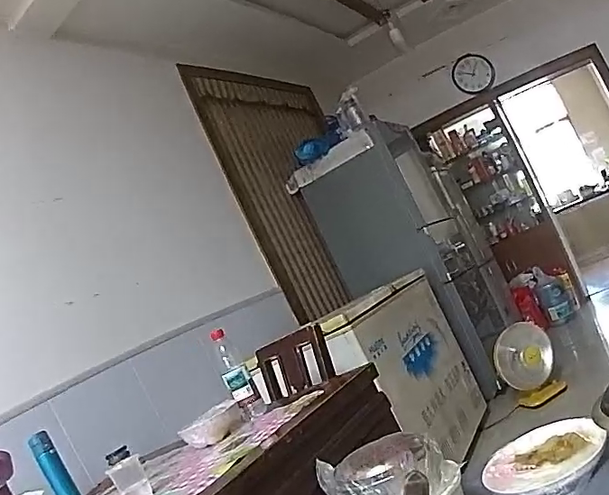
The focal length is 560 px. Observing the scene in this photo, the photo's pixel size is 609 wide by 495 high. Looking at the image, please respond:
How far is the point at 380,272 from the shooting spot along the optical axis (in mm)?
3307

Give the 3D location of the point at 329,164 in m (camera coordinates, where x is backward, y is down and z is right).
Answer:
(-3.380, -0.509, 0.142)

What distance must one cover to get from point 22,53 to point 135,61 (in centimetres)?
74.9

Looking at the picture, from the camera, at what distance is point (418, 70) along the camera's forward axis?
483.4cm

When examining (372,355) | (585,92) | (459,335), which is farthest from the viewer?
(585,92)

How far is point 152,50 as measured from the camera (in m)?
3.00

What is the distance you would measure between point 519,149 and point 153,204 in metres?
3.35

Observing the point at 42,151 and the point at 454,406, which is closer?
the point at 42,151

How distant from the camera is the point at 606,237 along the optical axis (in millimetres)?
4552

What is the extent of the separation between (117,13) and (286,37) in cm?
148.8

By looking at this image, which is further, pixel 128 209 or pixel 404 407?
pixel 128 209

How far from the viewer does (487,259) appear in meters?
4.16

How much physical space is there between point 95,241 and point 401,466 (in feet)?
5.83

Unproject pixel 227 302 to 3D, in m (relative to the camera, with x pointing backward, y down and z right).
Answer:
(-2.578, 0.247, -0.359)

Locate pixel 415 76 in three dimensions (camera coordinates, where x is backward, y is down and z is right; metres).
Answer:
(-4.851, -1.597, 0.935)

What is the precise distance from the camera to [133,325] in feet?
6.80

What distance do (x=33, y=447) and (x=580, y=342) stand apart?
326.8 centimetres

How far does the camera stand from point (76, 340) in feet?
6.03

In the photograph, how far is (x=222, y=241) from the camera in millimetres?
2758

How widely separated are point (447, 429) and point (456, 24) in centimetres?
372.3

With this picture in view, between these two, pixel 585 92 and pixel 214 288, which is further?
pixel 585 92

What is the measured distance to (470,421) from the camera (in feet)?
8.39

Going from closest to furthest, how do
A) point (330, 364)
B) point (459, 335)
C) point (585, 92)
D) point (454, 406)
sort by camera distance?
point (330, 364) → point (454, 406) → point (459, 335) → point (585, 92)
